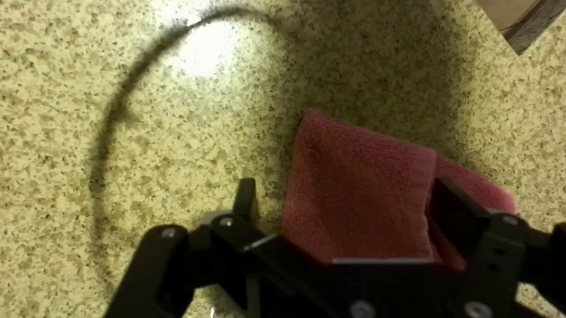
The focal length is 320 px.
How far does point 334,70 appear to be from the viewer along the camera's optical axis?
9.39 inches

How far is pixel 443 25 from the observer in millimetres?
250

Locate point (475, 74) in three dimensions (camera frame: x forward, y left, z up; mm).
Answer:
(258, -151, 68)

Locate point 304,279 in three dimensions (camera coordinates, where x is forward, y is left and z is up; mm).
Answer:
(81, -5, -30)

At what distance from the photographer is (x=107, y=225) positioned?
0.22 meters

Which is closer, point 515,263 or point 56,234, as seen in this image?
point 515,263

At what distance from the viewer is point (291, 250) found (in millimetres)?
93

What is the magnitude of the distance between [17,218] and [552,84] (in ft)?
1.35

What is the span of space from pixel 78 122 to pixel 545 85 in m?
0.36

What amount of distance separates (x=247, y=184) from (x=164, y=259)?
6.0cm

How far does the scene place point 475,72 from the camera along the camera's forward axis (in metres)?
0.26

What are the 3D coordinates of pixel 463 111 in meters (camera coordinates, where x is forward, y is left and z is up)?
(0.259, -0.142, 0.038)

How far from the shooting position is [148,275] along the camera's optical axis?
8.8cm

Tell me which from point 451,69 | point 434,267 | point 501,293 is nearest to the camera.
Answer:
point 501,293

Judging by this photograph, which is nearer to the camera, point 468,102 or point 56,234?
point 56,234

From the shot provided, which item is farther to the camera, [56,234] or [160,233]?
[56,234]

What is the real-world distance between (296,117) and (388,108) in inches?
2.83

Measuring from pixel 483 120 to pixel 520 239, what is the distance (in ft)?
0.62

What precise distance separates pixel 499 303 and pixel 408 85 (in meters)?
0.20

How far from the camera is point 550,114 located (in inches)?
10.75

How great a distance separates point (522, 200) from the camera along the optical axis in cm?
27.7

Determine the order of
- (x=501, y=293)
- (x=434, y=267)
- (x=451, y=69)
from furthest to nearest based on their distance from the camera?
1. (x=451, y=69)
2. (x=434, y=267)
3. (x=501, y=293)

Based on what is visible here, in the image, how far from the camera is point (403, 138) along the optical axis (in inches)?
9.93
